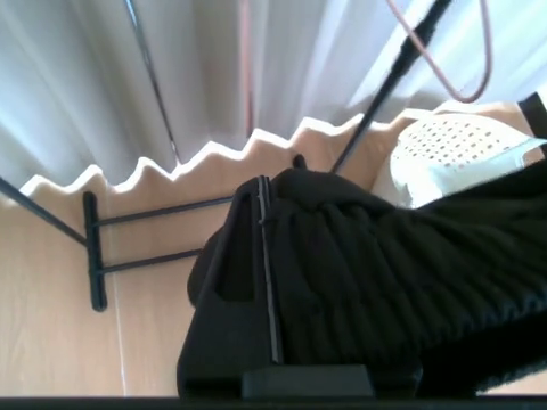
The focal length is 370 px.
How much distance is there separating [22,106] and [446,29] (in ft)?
3.635

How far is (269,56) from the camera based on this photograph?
1.007 m

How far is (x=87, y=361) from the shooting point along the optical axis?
1.104m

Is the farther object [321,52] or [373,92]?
[373,92]

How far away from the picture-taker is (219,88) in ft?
3.358

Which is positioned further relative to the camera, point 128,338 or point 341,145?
point 341,145

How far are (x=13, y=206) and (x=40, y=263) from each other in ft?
0.785

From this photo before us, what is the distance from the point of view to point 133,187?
1313 millimetres

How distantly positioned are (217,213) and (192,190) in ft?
0.421

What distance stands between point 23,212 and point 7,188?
25.39 inches

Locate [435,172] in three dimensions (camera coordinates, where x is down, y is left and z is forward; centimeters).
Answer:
(-12.0, -59.5, 141.2)

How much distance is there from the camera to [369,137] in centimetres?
148.9

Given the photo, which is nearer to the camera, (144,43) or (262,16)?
(144,43)

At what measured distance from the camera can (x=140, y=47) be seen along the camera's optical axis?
75.6cm

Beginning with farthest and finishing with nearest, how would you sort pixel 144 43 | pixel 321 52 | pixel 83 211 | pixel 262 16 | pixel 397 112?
1. pixel 397 112
2. pixel 83 211
3. pixel 321 52
4. pixel 262 16
5. pixel 144 43

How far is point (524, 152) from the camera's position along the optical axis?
1149 mm

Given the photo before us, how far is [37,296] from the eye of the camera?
1149mm

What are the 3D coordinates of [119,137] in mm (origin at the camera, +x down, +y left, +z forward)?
(-210, 475, 1120)

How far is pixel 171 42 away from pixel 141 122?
0.321m

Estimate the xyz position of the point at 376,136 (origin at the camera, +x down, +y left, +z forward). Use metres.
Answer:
(-0.272, -0.404, 1.499)

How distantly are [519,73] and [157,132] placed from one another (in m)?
1.270

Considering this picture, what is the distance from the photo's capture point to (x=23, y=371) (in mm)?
1070

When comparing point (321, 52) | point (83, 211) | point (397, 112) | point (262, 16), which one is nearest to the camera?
point (262, 16)
